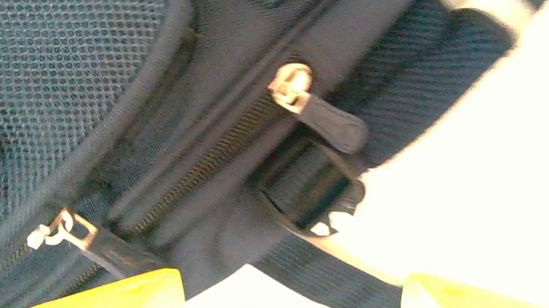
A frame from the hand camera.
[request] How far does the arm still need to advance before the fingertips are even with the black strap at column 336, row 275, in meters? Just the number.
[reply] 0.060
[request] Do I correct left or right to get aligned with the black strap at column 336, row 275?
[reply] right
